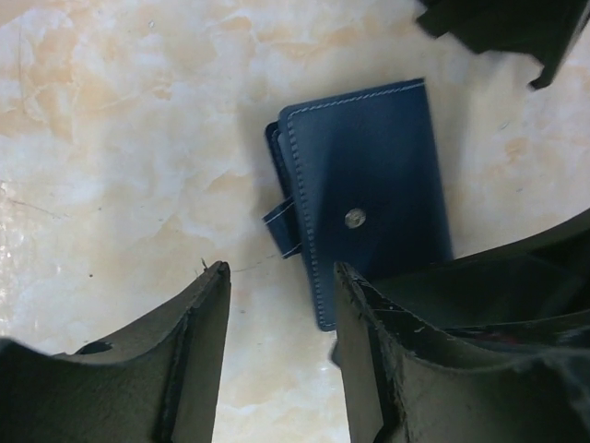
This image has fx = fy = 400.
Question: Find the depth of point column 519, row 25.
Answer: Roughly 166 millimetres from the viewpoint.

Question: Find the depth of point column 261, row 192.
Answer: Roughly 183 millimetres from the viewpoint.

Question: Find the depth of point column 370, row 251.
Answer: Roughly 178 millimetres from the viewpoint.

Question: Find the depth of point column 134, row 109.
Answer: Roughly 166 millimetres from the viewpoint.

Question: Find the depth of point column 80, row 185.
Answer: Roughly 163 millimetres from the viewpoint.

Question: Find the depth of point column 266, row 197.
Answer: Roughly 184 millimetres from the viewpoint.

